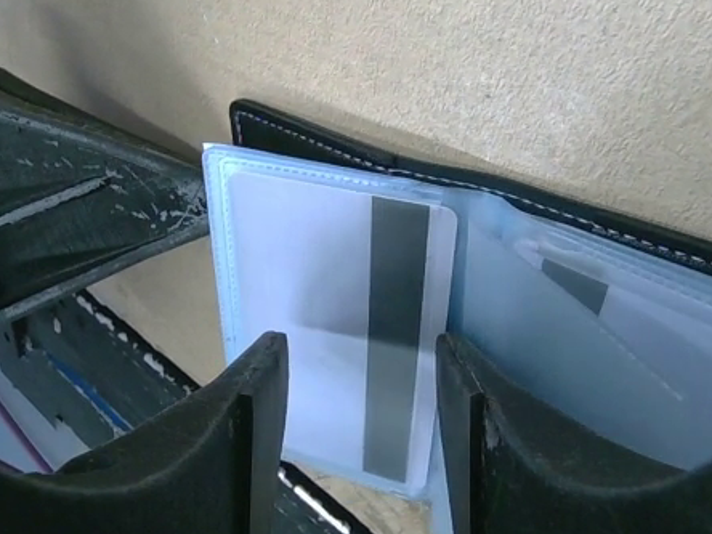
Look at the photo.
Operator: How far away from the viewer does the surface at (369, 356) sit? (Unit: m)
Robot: 0.161 m.
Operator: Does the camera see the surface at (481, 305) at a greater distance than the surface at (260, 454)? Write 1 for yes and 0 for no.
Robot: 1
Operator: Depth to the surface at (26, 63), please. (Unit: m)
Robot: 0.242 m.
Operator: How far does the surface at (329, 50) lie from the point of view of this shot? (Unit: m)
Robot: 0.145 m.
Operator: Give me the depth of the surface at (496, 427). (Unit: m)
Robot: 0.088 m.
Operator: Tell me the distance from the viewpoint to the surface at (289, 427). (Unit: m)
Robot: 0.186 m.
